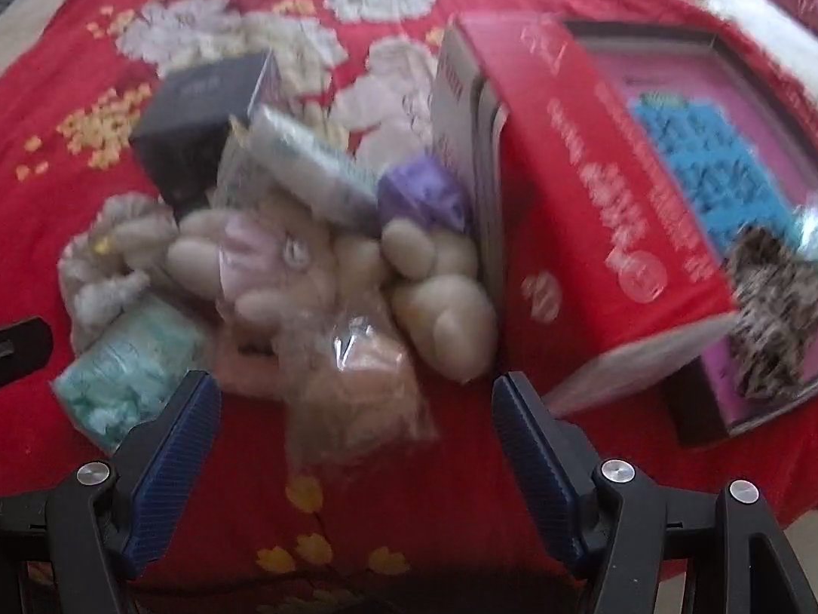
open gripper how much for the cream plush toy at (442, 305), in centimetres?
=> About 4 cm
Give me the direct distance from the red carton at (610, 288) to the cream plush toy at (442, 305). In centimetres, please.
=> About 6 cm
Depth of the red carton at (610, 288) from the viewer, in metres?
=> About 0.13 m
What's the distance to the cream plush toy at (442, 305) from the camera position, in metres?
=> About 0.17 m
